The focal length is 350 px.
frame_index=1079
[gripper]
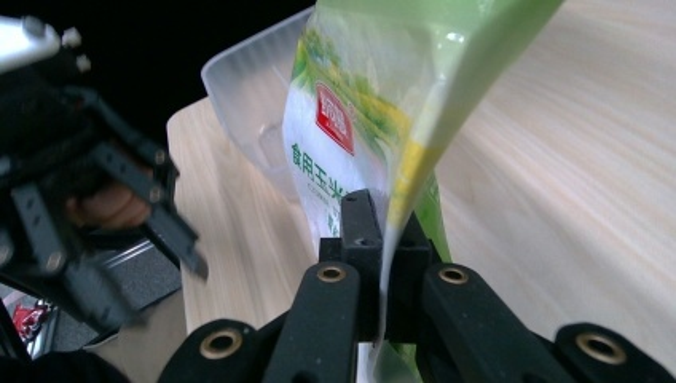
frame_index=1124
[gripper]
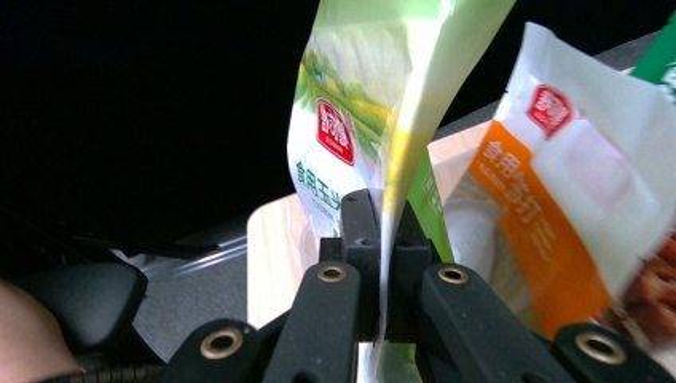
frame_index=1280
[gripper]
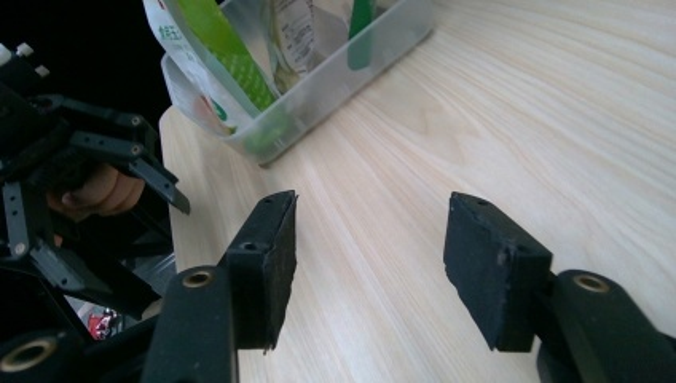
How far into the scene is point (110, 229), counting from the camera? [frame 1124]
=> 108.4 centimeters.
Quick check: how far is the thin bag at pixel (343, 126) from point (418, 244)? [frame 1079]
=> 6.5 centimeters.
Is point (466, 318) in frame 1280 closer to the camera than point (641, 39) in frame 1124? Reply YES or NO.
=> YES.
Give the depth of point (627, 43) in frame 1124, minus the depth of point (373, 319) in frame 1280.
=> 94.0 centimeters.
